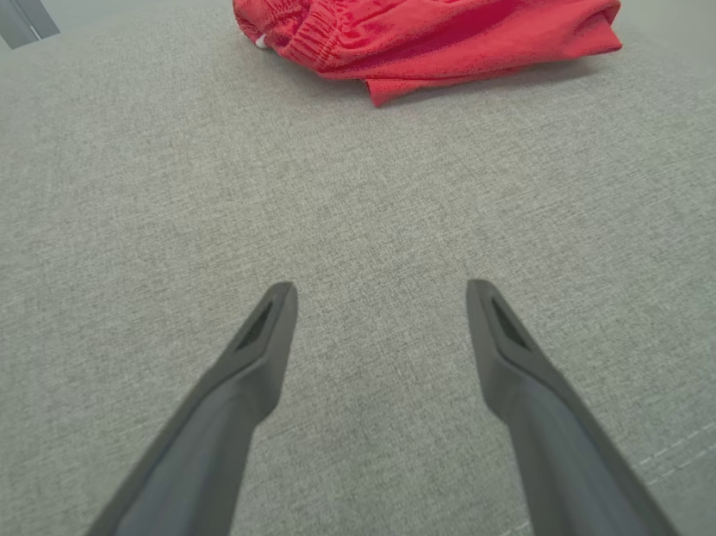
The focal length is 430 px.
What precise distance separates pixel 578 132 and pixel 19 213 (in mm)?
267

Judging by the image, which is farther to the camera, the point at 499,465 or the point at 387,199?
the point at 387,199

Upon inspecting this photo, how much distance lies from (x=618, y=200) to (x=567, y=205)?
2.2 cm

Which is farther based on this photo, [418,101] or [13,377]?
[418,101]

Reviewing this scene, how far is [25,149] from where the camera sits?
0.729ft

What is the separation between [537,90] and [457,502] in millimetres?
195

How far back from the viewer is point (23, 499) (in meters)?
0.133

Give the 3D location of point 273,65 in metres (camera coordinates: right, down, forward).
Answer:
(-0.050, -0.118, 0.243)

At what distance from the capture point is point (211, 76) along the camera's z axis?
0.243 meters

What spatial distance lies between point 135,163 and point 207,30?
13.1cm

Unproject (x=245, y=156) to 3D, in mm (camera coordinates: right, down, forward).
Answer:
(-55, -54, 202)

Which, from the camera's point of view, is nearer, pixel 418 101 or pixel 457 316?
pixel 457 316

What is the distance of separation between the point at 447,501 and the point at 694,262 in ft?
0.428

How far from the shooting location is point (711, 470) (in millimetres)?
128

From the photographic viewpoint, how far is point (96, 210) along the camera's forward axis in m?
0.192

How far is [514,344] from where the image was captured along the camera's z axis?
0.285 feet

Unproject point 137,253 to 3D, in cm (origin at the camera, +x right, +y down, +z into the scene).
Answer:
(-9.3, -0.6, 17.8)

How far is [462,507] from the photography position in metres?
0.126

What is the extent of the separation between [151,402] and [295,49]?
165 millimetres

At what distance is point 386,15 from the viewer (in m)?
0.197

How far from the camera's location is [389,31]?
0.197 m
